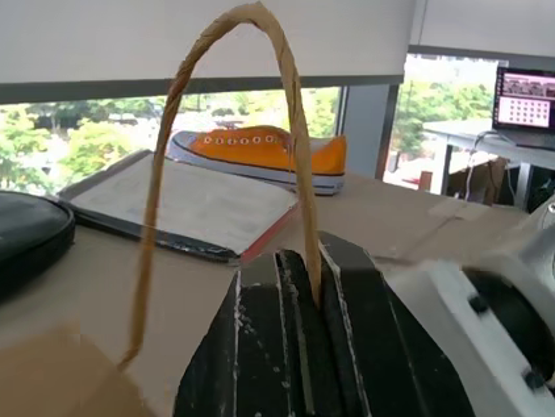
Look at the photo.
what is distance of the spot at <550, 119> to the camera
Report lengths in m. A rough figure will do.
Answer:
about 1.56 m
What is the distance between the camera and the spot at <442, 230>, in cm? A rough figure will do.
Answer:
about 66 cm
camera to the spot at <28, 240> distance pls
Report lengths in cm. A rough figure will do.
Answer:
about 45 cm
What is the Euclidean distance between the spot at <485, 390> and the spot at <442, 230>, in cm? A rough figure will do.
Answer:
about 54 cm
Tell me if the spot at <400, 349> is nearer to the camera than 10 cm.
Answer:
yes
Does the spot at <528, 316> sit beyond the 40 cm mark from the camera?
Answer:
no
